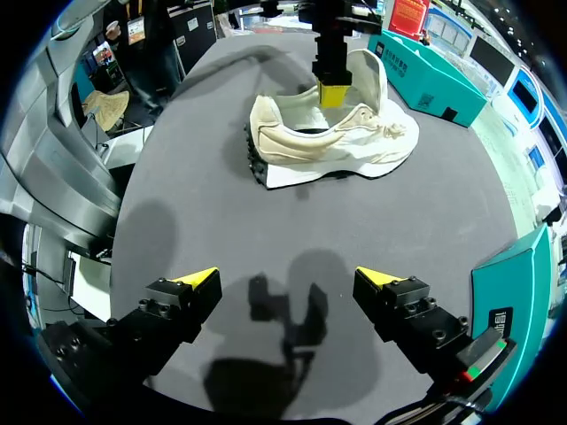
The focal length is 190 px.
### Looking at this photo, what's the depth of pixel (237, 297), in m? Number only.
0.195

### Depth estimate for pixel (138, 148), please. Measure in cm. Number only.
58.2

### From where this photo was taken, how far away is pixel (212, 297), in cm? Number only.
9.2

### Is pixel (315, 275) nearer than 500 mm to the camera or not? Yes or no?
yes

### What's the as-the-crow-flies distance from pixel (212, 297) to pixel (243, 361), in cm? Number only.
15.0

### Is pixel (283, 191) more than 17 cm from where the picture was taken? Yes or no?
yes

